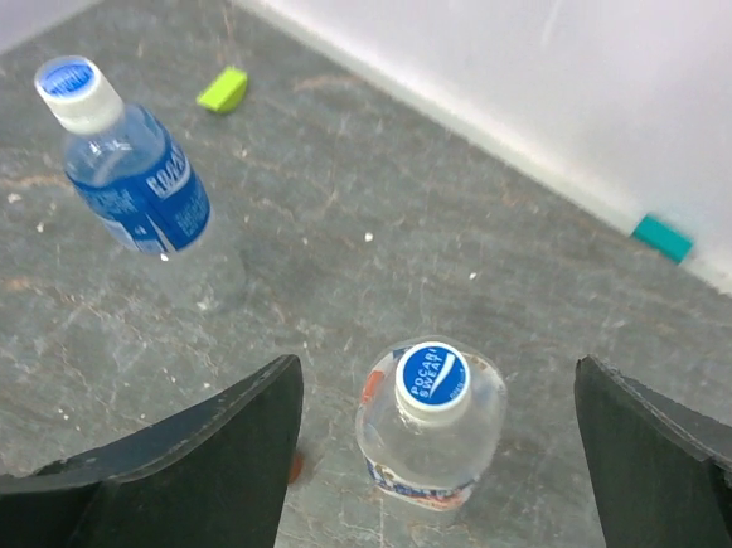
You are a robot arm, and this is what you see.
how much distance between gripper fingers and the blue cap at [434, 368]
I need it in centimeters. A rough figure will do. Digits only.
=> 6
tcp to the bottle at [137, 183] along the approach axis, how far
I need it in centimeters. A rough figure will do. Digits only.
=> 16
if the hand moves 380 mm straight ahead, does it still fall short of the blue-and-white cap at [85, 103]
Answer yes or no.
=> no
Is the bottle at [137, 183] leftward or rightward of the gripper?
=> left
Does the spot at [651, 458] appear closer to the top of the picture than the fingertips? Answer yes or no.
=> no
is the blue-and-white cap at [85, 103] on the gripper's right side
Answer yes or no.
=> no
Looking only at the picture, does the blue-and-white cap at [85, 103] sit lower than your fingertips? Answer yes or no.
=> no
